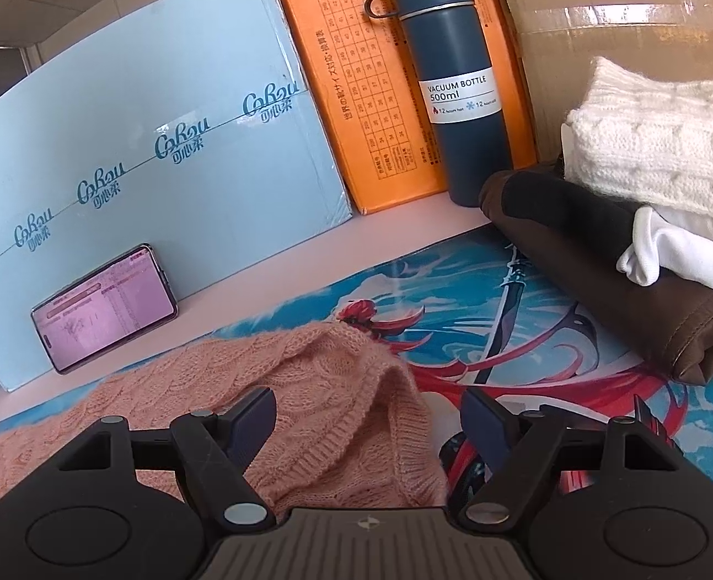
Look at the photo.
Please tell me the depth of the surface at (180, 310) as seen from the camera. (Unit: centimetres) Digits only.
36.9
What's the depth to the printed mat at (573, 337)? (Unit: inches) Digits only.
7.2
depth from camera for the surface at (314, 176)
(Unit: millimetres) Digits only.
383
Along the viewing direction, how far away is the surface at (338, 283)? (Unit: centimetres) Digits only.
30.9
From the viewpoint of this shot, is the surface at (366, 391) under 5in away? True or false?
False.
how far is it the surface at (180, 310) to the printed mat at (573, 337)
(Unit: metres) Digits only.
0.333
